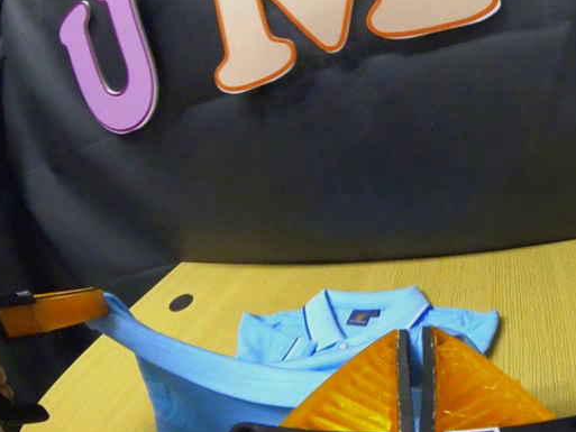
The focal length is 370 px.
At what distance from the camera does the collar near <339, 314> appear (m)? Tell me briefly.
0.468 metres, roughly.

At what distance from the camera does the surface at <444, 337> appear (m)? Tell me briefly.
0.123 metres, roughly.

At what distance from the camera does the surface at <136, 45> appear (m)? Tell me briefly.
0.446 metres, roughly.

At what distance from the camera does the surface at <426, 174> appear (m)? Tell me briefly.
0.412 metres, roughly.

At what distance from the camera does the surface at <439, 49> appear (m)? Tell me briefly.
0.318 metres, roughly.

At what distance from the camera does the surface at <108, 205> appear (m)? Tell me briefly.
0.715 metres, roughly.

How far into the scene is the surface at <506, 293>, counting from the camera (m)? Tell me briefly.
I'd estimate 0.366 metres.

